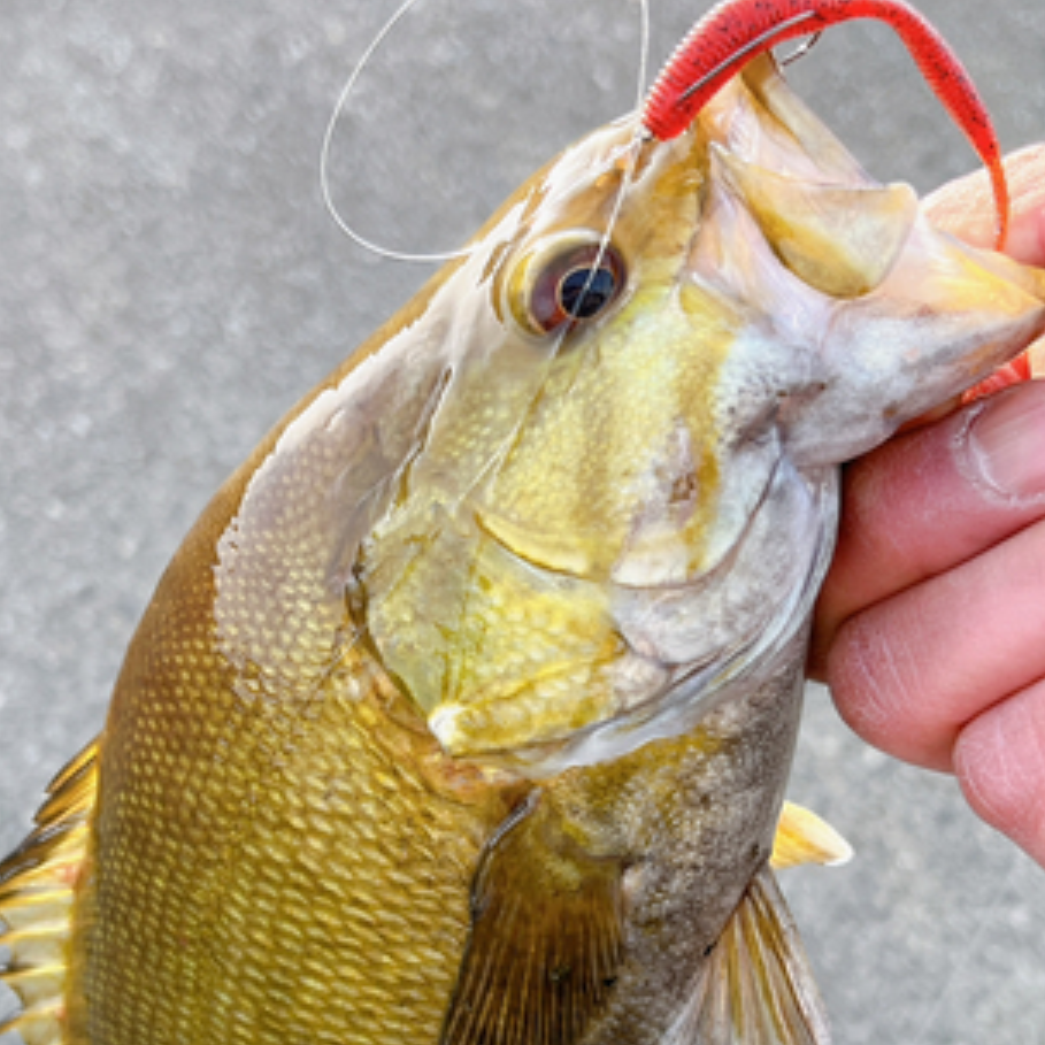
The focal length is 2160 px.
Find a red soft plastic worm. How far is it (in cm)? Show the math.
Location: (812, 18)
Endpoints: (684, 39), (977, 91)
Apparent span = √((977 - 684)² + (91 - 39)²) = 298 px
True span ≈ 4.0 cm
Depth = focal length · true span / apparent span = 2160 · 4.0 / 298 = 29.0 cm
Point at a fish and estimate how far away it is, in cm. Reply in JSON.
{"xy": [488, 777], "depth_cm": 33.4}
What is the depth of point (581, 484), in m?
0.314
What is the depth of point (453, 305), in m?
0.325
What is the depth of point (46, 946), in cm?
39.7
